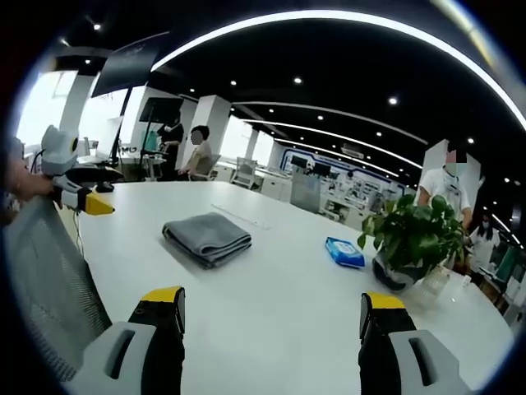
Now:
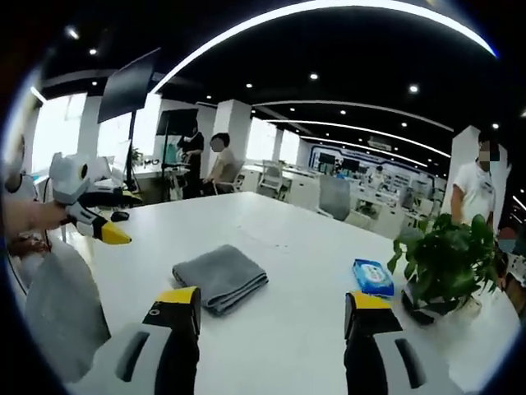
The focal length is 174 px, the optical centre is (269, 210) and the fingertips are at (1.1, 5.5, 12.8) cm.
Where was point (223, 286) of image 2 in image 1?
[213, 242]
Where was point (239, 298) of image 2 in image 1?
[228, 253]
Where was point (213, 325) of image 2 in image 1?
[203, 276]
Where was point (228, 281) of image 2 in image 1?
[217, 238]
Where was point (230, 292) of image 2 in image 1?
[220, 247]
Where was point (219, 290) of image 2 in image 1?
[211, 243]
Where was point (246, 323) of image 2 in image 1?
[235, 275]
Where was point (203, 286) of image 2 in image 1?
[195, 240]
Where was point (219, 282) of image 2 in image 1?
[209, 238]
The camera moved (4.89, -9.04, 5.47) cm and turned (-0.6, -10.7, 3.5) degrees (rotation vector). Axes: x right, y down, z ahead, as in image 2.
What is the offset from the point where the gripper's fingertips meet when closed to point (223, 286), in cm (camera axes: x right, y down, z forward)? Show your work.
Match in image 1: (213, 242)
Lens distortion: too large to triangulate
Depth by eye ≈ 33.5 cm
Right of the camera ≈ -9.6 cm
Down from the camera ≈ 16.3 cm
From the fingertips = (right, down, depth) - fingertips = (-9.6, 16.3, 33.5) - (1.1, 5.5, 12.8) = (-10.7, 10.8, 20.7) cm
Between the fingers? no
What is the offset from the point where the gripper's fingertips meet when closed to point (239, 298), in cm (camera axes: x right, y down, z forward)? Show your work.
Match in image 1: (228, 253)
Lens distortion: too large to triangulate
Depth by eye ≈ 33.9 cm
Right of the camera ≈ -6.4 cm
Down from the camera ≈ 19.1 cm
From the fingertips = (right, down, depth) - fingertips = (-6.4, 19.1, 33.9) - (1.1, 5.5, 12.8) = (-7.5, 13.6, 21.1) cm
Between the fingers? no
